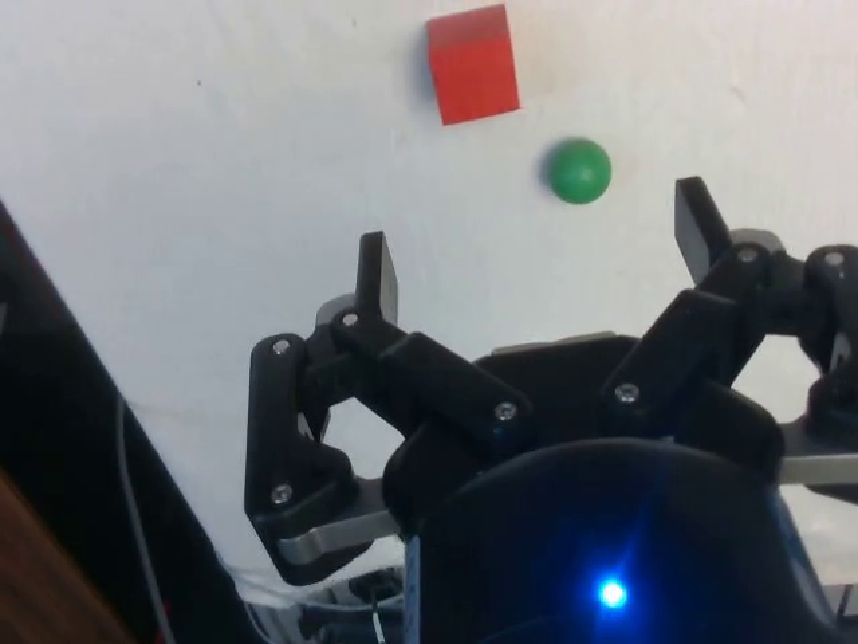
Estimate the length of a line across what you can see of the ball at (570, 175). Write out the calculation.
True size ≈ 4.3 cm
Endpoints: (555, 194), (598, 145)
Size in pixels = sqrt((598 - 555)^2 + (194 - 145)^2) = 65 px
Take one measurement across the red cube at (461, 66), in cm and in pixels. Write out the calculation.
True size ≈ 5.0 cm
Endpoints: (431, 73), (514, 56)
Size in pixels = sqrt((514 - 431)^2 + (73 - 56)^2) = 85 px
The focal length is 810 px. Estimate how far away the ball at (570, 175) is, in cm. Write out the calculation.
Depth = focal length * true size / size in pixels = 810 * 4.3 / 65 = 53.6 cm
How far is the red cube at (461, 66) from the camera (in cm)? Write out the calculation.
Depth = focal length * true size / size in pixels = 810 * 5.0 / 85 = 47.6 cm
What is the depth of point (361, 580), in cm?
95.1
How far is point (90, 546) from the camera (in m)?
1.157
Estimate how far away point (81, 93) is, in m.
0.553
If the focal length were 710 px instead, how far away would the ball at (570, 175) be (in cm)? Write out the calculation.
Depth = focal length * true size / size in pixels = 710 * 4.3 / 65 = 47.0 cm
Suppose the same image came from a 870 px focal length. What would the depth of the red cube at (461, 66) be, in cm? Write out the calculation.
Depth = focal length * true size / size in pixels = 870 * 5.0 / 85 = 51.2 cm
